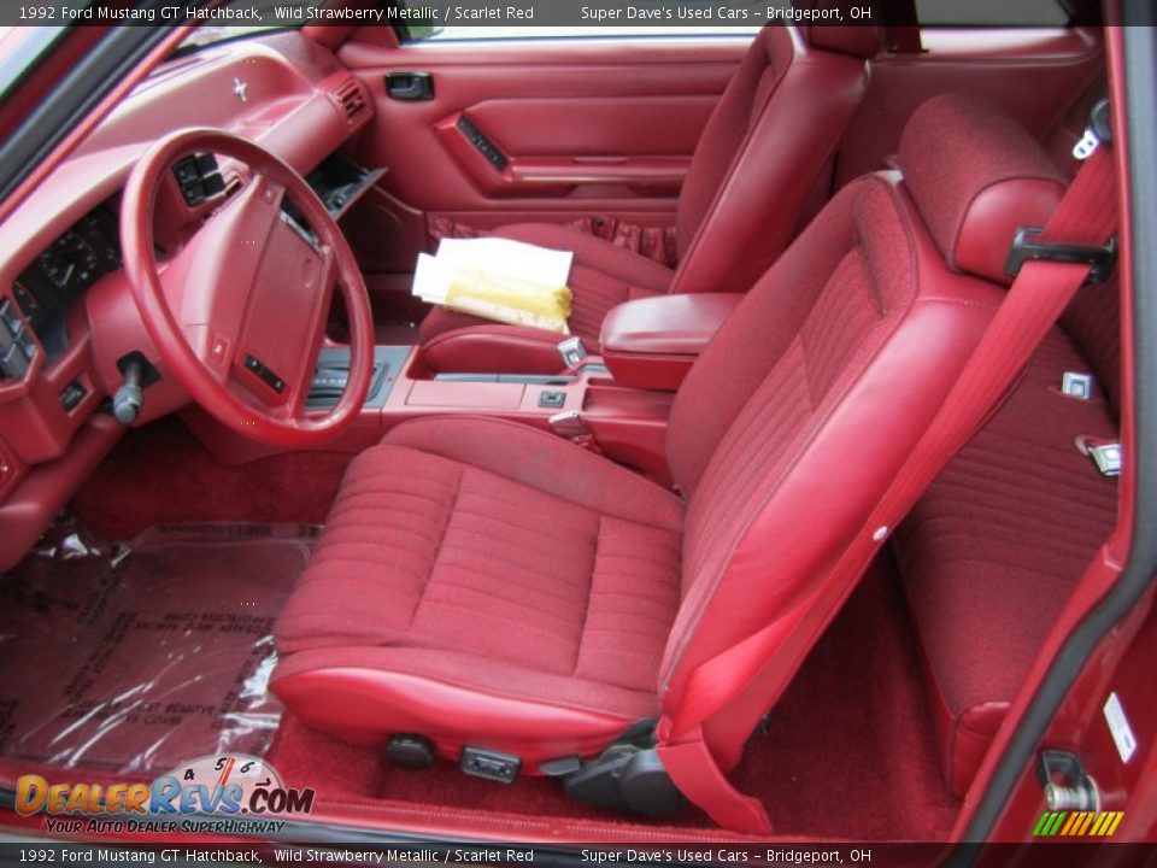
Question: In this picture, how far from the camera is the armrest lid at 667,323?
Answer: Close to 1.73 meters.

